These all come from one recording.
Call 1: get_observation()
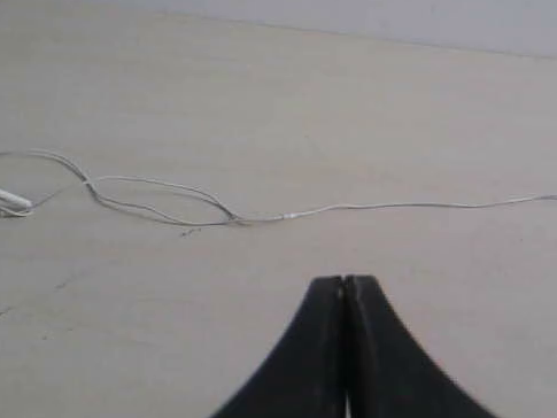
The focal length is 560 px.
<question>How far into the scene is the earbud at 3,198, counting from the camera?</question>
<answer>Estimated at 14.8 inches.</answer>
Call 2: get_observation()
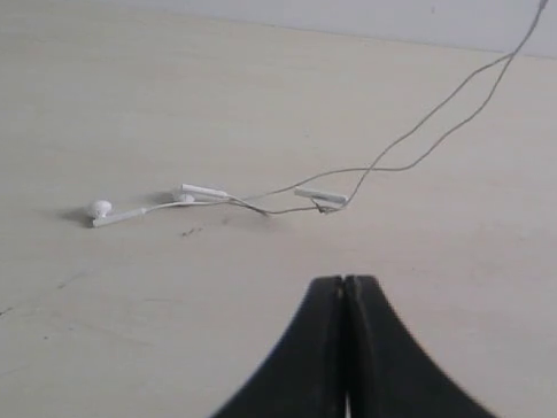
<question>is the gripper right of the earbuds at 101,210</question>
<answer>Yep.</answer>
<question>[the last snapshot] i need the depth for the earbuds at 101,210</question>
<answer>Close to 15.1 inches.</answer>
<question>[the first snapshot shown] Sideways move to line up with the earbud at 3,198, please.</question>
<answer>8.7 inches left.</answer>
